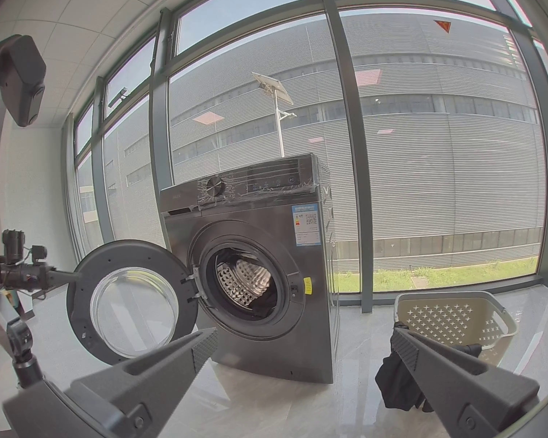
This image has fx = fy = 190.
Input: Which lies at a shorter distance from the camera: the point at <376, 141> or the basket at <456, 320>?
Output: Looks like the basket at <456, 320>.
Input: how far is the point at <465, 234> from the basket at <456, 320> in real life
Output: They're about 25.1 inches apart.
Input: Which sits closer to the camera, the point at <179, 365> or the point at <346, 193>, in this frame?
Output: The closer one is the point at <179, 365>.
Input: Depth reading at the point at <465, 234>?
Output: It's 30.4 inches away.
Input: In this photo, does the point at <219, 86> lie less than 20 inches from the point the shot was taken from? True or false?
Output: false
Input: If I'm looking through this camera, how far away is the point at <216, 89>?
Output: 49.6 inches or so.
